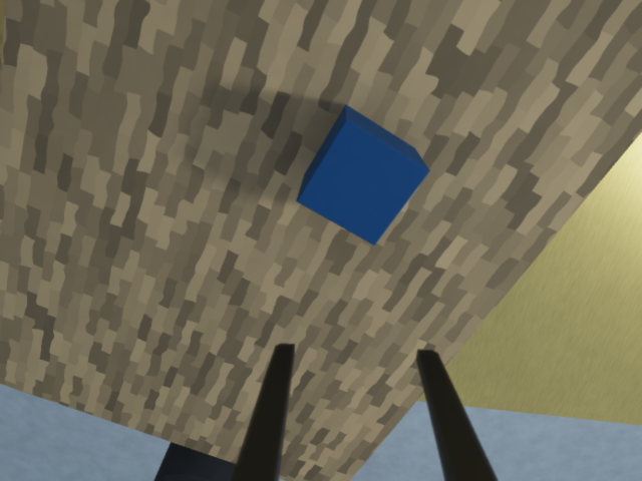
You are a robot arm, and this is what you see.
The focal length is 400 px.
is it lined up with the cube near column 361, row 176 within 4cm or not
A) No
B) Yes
B
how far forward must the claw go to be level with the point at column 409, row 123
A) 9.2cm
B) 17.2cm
B
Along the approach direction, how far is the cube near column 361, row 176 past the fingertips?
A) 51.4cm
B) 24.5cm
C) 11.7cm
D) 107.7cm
C
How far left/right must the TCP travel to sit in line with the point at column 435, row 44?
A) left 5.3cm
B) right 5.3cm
B
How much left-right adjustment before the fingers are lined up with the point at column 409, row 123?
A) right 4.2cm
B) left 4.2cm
A
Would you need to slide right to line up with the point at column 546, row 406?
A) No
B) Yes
B
